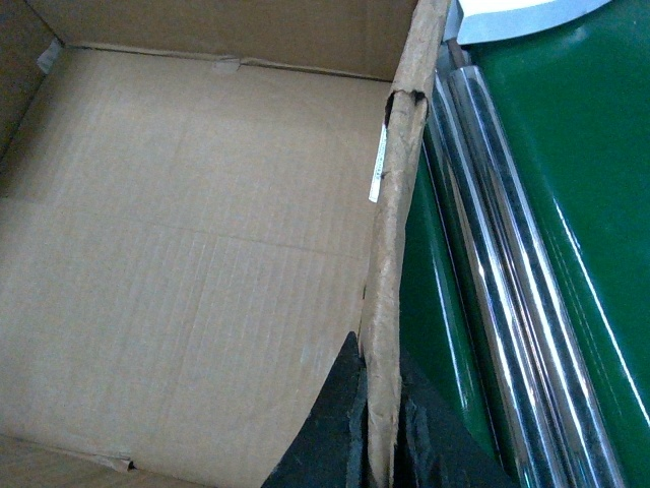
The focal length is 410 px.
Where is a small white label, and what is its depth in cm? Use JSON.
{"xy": [46, 60], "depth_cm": 33.3}
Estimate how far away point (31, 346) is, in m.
0.264
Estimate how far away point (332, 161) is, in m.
0.292
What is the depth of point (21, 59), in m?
0.315
